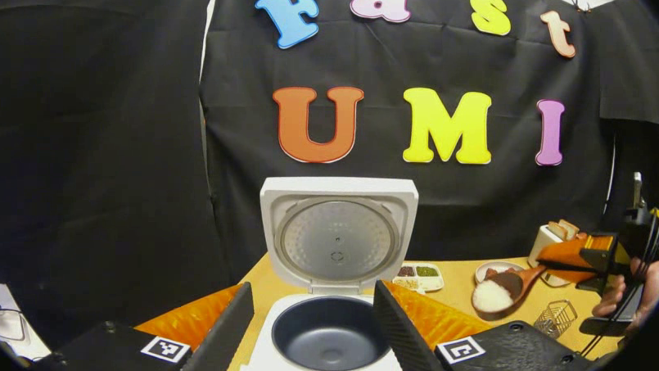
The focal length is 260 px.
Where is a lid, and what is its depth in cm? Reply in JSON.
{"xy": [337, 219], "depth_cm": 36.6}
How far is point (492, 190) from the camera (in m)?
0.792
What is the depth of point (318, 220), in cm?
36.9
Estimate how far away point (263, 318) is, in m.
0.493
